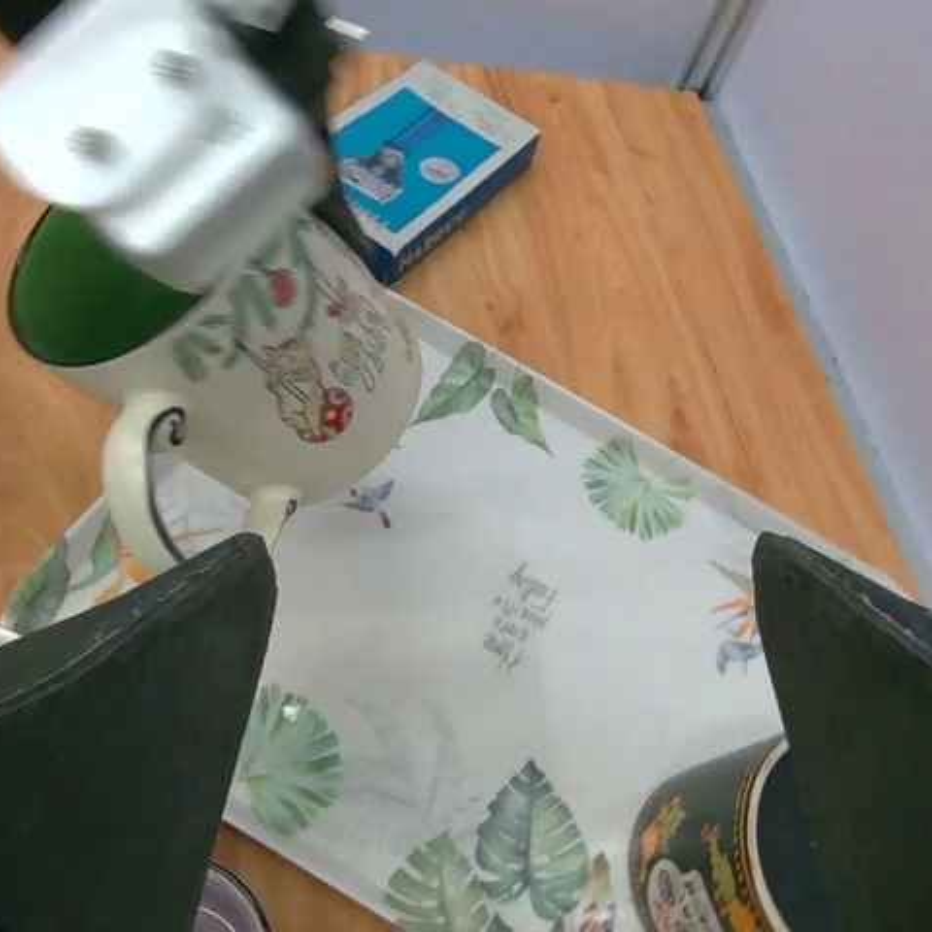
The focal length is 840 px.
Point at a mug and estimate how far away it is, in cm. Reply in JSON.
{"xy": [259, 373], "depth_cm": 26.5}
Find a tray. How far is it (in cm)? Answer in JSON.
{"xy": [515, 655], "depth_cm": 44.4}
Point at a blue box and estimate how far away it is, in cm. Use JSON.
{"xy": [435, 146], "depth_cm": 60.5}
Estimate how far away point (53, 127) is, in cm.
14.6
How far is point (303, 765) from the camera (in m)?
0.39
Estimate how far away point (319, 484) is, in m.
0.31
